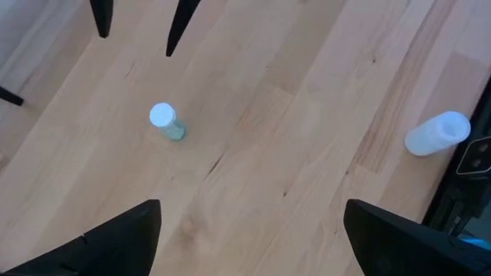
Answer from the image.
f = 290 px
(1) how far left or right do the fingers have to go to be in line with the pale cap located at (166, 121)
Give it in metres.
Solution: 0.072 metres left.
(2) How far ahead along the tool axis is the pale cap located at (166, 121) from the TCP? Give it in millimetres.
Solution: ~206 millimetres.
